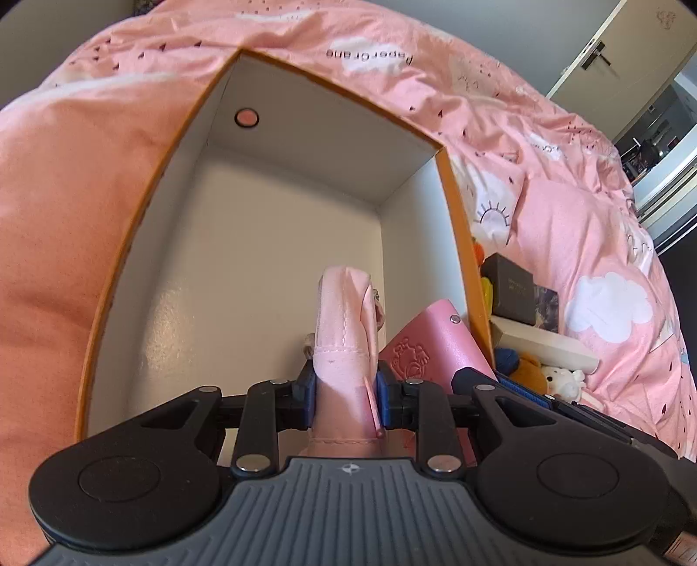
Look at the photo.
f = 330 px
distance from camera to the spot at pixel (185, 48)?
357 millimetres
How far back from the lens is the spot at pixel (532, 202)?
463 millimetres
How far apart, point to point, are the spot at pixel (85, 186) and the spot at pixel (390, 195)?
303 millimetres
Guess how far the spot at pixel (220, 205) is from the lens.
265 millimetres
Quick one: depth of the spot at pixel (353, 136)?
286 millimetres
